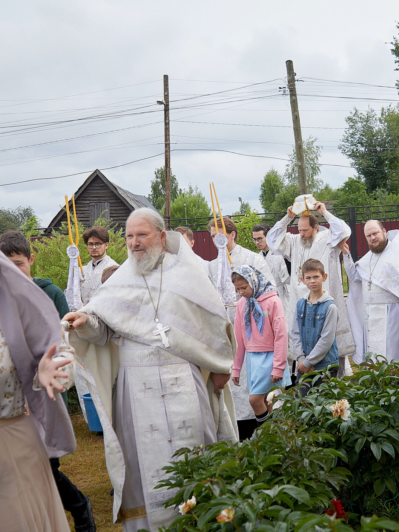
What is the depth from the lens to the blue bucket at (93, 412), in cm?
619.5
